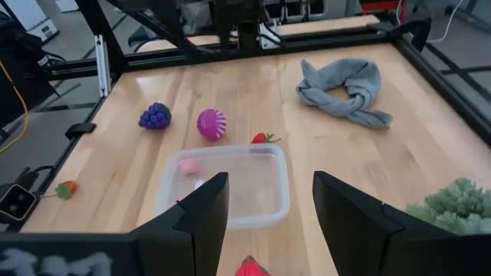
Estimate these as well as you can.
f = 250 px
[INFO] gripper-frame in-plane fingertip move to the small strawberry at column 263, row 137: right 16 mm, down 88 mm
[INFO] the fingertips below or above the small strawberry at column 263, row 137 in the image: below
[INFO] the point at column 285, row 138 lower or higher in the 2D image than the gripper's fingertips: higher
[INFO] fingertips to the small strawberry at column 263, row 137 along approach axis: 296 mm
